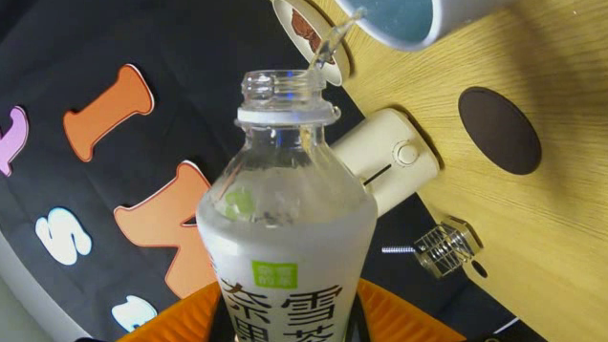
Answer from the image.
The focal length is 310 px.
If I'm looking through this camera, how far away is the bottle at (287, 245)? Answer: 8.2 centimeters
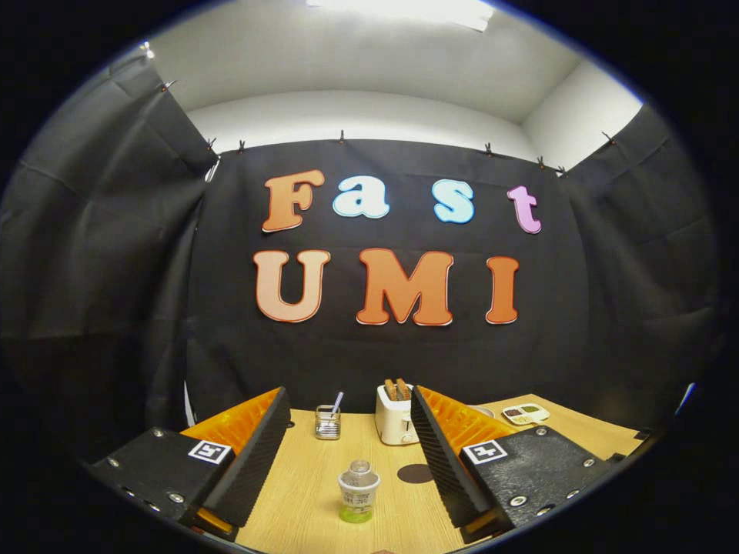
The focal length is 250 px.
If I'm looking through this camera, how far away is the white toaster at (396, 415)? Answer: 53.9 centimeters
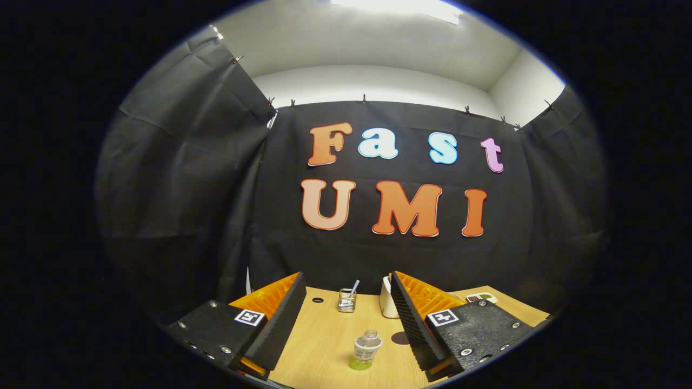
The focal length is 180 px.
If I'm looking through this camera, how far away is the white cup at (386, 300)? Answer: 57.2 centimeters
